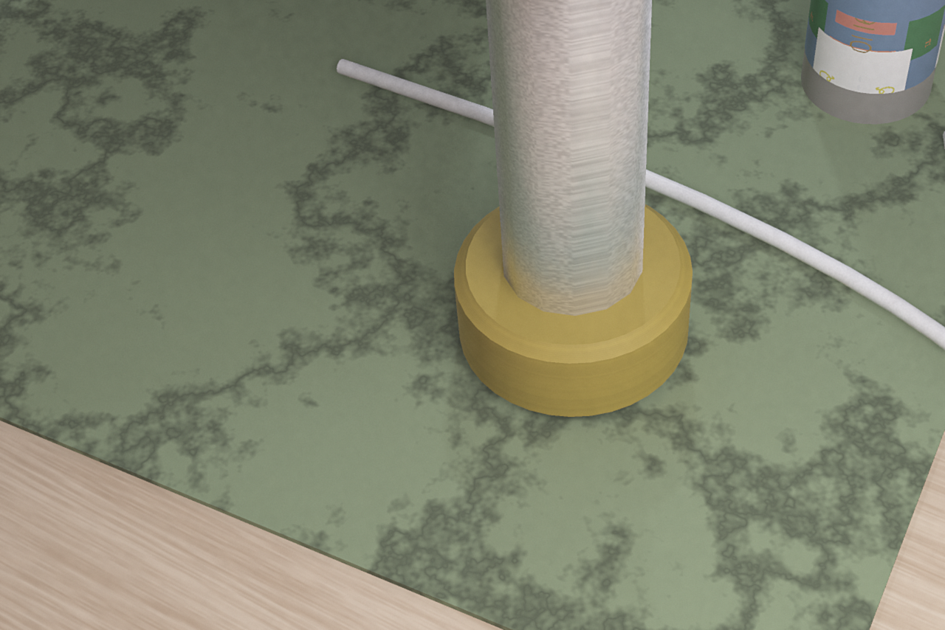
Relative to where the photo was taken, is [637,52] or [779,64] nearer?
[637,52]

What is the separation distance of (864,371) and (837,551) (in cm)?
7.0

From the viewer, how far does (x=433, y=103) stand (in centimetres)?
59.7

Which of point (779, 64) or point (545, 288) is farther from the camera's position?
point (779, 64)

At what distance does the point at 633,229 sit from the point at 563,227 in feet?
0.08

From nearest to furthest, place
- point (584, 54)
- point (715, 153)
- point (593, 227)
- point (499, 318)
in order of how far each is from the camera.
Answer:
point (584, 54) → point (593, 227) → point (499, 318) → point (715, 153)

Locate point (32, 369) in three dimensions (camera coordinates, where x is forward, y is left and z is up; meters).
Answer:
(0.526, 0.148, -0.019)

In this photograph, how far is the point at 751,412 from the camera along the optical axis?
497 millimetres

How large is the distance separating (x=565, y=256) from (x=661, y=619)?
0.11m

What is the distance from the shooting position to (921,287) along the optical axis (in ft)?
1.73

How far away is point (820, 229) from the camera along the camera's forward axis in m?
0.55

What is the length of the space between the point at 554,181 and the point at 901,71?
0.19 m

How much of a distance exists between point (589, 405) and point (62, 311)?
0.619 ft

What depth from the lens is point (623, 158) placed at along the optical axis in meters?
0.44

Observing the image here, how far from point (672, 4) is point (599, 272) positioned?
7.98 inches

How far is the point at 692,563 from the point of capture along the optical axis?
46.2 cm

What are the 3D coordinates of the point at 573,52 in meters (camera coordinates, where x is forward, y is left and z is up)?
(0.402, -0.026, 0.068)

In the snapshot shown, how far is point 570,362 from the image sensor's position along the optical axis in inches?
18.68

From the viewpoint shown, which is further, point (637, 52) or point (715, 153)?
point (715, 153)

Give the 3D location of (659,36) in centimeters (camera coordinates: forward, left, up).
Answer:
(61.9, -7.4, 11.0)

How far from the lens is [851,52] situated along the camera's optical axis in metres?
0.56

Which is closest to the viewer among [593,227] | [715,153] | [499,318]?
[593,227]

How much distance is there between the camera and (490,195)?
0.57 m
